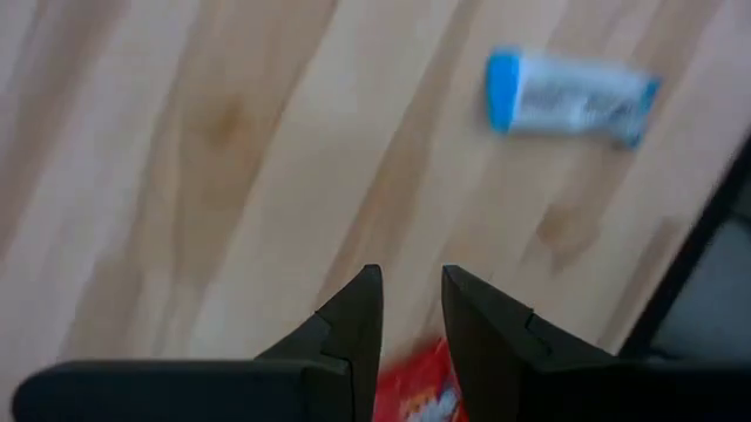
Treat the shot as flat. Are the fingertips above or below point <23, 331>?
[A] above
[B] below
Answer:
A
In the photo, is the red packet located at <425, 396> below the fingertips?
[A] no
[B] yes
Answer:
B
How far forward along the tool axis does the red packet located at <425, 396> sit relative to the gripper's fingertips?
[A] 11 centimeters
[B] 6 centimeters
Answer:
B
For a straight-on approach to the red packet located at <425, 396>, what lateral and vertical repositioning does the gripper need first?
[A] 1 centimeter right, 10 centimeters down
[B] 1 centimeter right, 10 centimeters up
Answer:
A
